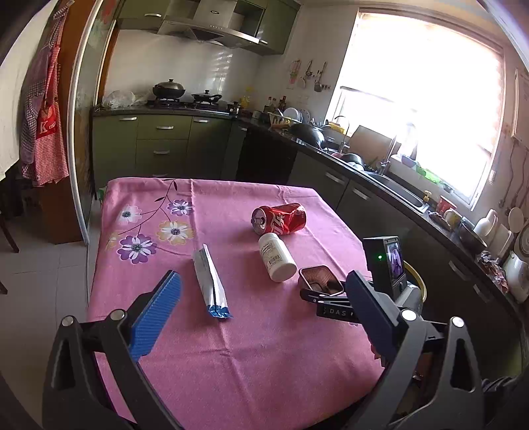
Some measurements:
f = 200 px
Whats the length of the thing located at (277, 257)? 8.6 centimeters
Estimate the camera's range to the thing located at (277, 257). 31.2 centimeters
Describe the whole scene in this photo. A kitchen is seen from above a table covered with a pink cloth with flowers on it, holding a few items including a white cylinder, a red object and a black device. Behind it are dark green cabinets, a stove with pots, and a long counter crowded with kitchenware beneath a bright window. Gripper jaws are visible along the bottom edge.
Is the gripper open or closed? Open
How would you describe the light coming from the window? Very bright and overexposed
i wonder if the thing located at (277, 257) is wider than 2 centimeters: Yes
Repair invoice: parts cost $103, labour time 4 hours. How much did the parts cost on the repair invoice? The parts cost $103.
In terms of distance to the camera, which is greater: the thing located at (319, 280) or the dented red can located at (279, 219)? The dented red can
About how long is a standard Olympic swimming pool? A standard Olympic swimming pool is 50 metres long.
